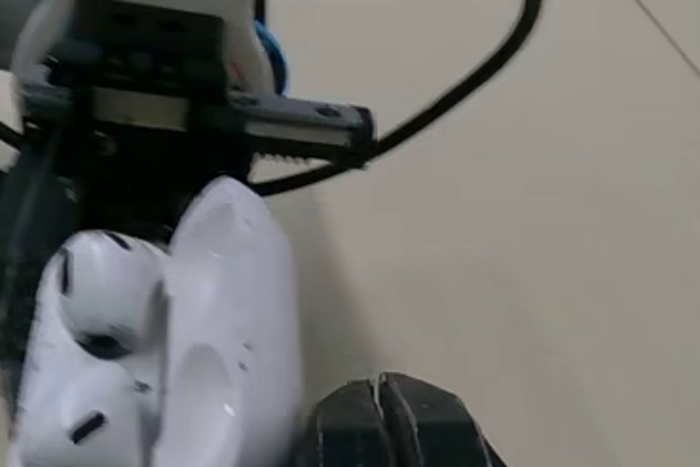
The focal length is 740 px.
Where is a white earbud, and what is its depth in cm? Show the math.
Pixel: (109, 281)
Edge pixels: (98, 354), (115, 233)
Size in pixels = sqrt((115 - 98)**2 + (354 - 233)**2) = 122 px
True size ~ 1.6 cm
Depth = focal length * true size / size in pixels = 740 * 1.6 / 122 = 9.7 cm
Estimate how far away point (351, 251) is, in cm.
31.4
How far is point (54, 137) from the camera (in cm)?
15.3
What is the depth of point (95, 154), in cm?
15.7
